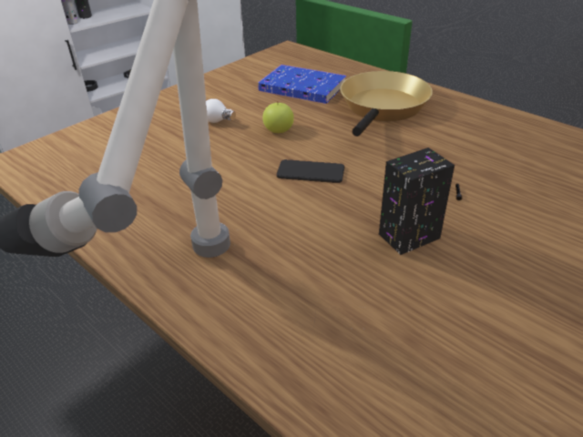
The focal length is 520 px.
[request] Estimate how far from the lens the box at (414,199) is. A rough figure will do.
[reply] 34 inches
[request] Let me know the depth of the phone at (311,171). A rough figure will do.
[reply] 45 inches
[request] Need the camera-distance difference: the point at (13,134) minus the point at (237,204). A rough figure will do.
[reply] 51 inches
[request] Which is farther away in this picture, the point at (404,350) or the pan at (384,96)?
[reply] the pan at (384,96)
[request] Along the viewing direction, how far away is the book at (302,84)? A rough figure will do.
[reply] 57 inches
[request] In three-dimensional space, how far apart are the pan at (384,96) and the book at (302,84)? A rough figure will do.
[reply] 9 inches
[request] Of the point at (529,313) and the point at (66,40), which is a longer way from the camera?
[reply] the point at (66,40)
[request] Say the depth of the point at (393,215). A rough figure will do.
[reply] 36 inches
